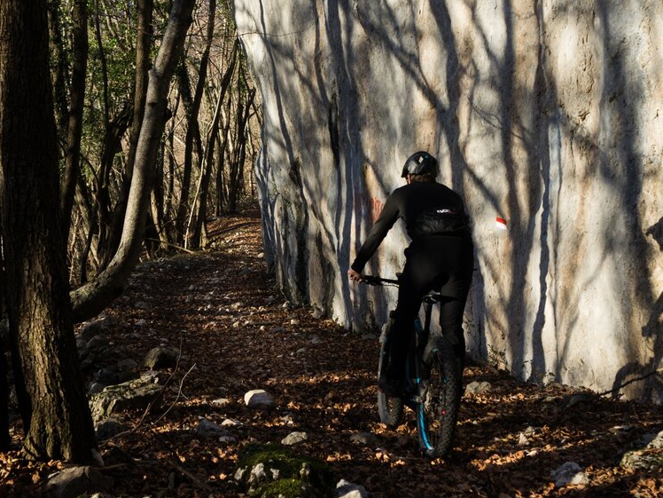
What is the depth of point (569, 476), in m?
4.812
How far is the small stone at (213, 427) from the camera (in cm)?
575.2
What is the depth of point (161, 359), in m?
8.203
